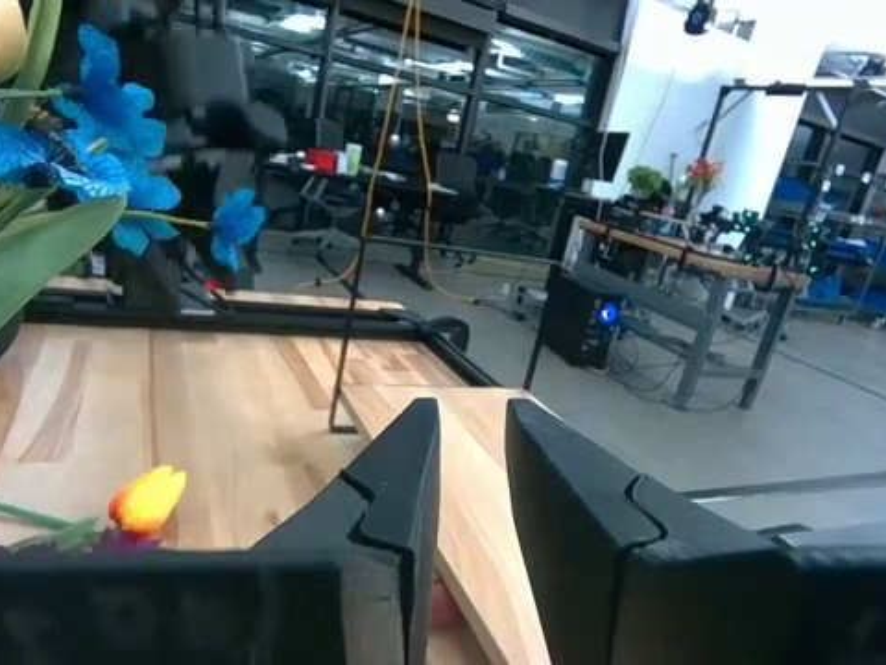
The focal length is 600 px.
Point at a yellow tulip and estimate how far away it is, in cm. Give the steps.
Location: (146, 499)
Edges: (134, 482), (169, 517)
Size in pixels = √((169 − 134)² + (517 − 482)²) = 49 px
Actual size ≈ 2.9 cm
Distance from the camera = focal length × actual size ÷ size in pixels = 600 × 2.9 ÷ 49 = 35.5 cm
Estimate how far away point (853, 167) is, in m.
4.892
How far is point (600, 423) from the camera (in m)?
2.813
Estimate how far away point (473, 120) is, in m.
5.201
